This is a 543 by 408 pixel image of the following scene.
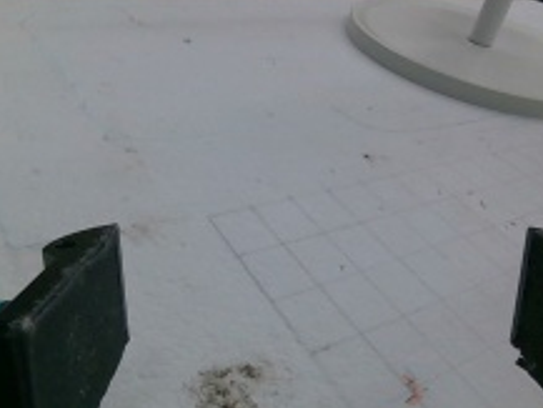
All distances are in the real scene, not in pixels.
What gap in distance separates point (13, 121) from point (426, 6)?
38.8cm

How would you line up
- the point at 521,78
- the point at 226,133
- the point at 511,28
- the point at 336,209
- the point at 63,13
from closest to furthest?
the point at 336,209 < the point at 226,133 < the point at 63,13 < the point at 521,78 < the point at 511,28

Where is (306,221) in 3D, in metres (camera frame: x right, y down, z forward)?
(0.014, 0.007, 0.221)

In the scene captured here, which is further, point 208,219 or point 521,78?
point 521,78

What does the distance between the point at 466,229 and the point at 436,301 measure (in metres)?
0.055

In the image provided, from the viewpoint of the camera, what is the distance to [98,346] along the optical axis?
0.282 feet

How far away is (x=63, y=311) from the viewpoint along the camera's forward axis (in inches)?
2.94

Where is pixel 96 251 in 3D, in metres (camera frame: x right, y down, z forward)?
(-0.029, 0.008, 0.088)

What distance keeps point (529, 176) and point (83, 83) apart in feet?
0.783

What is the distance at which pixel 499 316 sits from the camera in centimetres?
19.5

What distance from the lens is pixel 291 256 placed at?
0.202 m

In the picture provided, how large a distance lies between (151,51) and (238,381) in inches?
9.37

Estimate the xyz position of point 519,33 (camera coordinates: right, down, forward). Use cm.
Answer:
(21.6, -14.8, 48.2)

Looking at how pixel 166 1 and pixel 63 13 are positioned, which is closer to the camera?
pixel 63 13

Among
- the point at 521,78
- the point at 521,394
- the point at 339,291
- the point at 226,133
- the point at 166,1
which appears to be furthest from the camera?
the point at 166,1

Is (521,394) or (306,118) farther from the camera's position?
(306,118)

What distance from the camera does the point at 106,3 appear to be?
384 millimetres

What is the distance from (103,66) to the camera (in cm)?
30.4

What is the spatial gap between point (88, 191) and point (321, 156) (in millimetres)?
112

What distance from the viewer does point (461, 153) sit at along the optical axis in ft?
0.972

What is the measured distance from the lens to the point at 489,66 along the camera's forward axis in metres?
0.390

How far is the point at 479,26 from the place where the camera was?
1.400 feet

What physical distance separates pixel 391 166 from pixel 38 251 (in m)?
0.168
